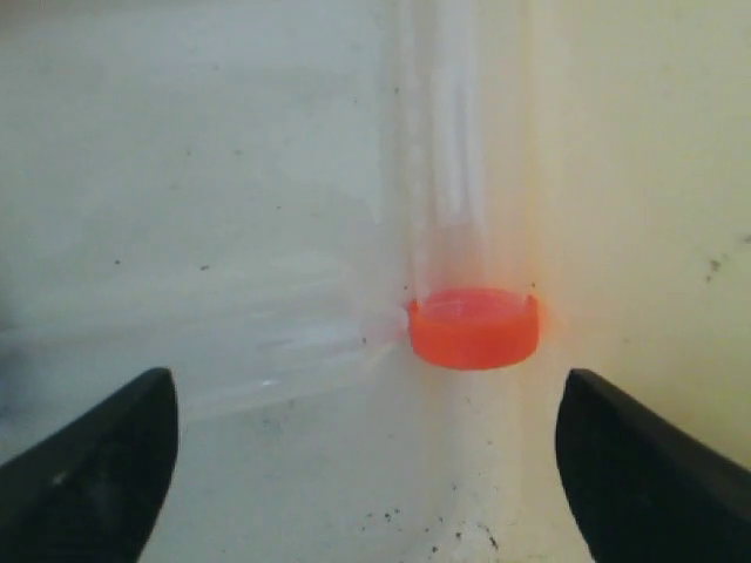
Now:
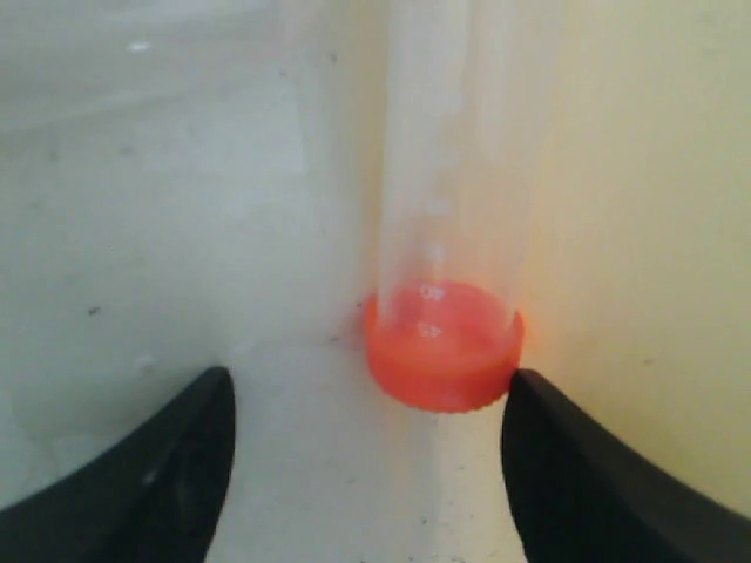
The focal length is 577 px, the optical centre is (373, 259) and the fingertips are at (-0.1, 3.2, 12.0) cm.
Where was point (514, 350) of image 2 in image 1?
[529, 319]
